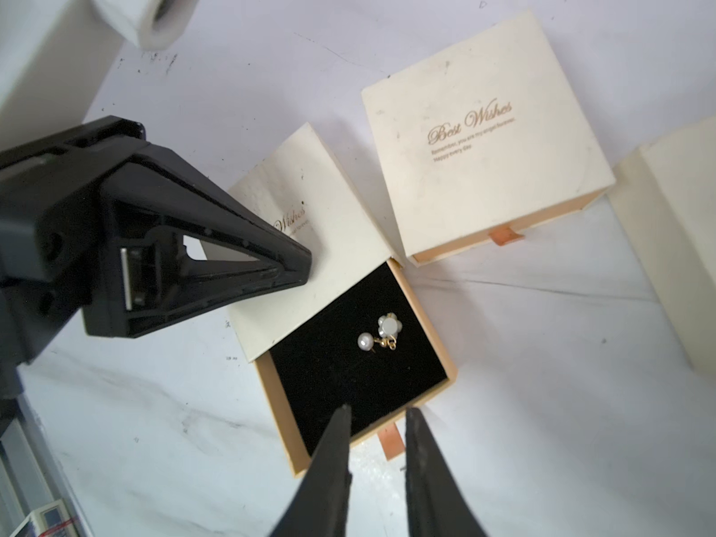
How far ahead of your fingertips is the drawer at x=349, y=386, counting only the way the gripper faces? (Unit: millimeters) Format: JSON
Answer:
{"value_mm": 49}
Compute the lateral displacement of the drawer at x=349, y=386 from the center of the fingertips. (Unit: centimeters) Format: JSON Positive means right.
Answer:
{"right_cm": -1.4}
